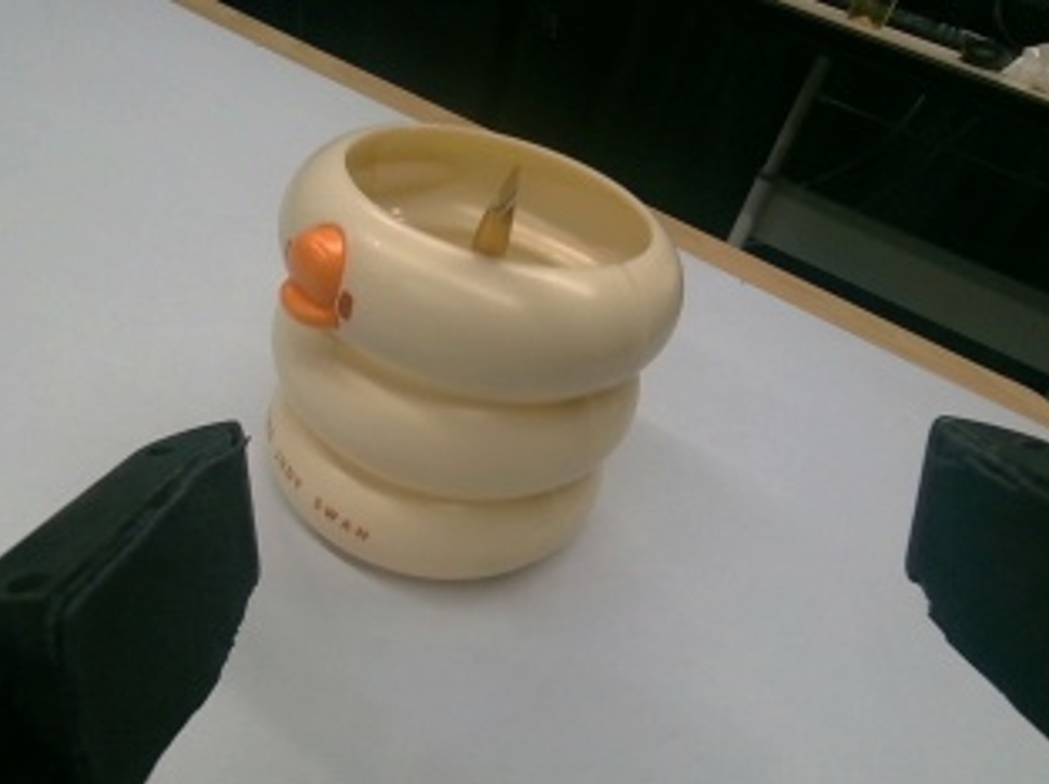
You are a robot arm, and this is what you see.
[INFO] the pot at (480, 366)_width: 93 mm
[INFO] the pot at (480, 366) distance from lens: 156 mm
